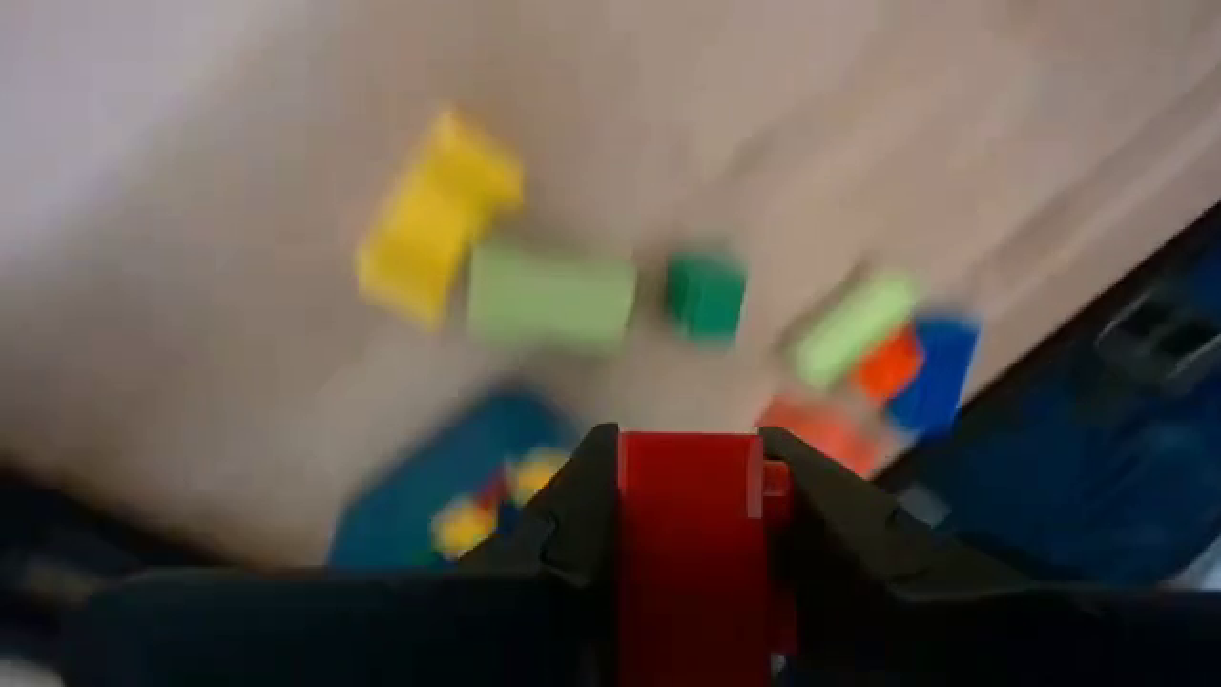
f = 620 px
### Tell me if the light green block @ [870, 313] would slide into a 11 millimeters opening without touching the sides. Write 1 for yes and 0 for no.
0

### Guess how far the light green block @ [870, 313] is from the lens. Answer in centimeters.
29

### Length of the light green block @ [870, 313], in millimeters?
66

